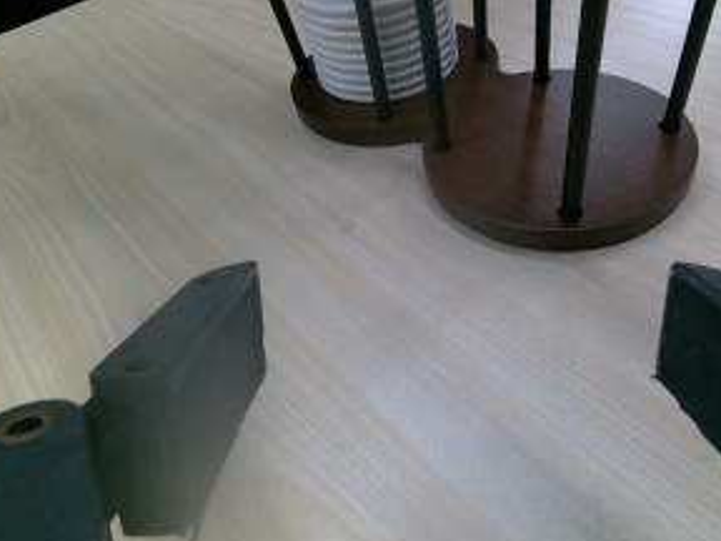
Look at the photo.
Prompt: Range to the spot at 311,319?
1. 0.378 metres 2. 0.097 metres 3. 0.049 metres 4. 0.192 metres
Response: 4. 0.192 metres

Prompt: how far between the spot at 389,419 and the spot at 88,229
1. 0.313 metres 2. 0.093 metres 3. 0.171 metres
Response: 3. 0.171 metres

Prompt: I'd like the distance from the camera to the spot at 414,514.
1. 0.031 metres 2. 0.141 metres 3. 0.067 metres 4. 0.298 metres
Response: 2. 0.141 metres

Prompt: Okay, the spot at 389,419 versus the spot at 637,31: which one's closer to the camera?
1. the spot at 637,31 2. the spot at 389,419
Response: 2. the spot at 389,419

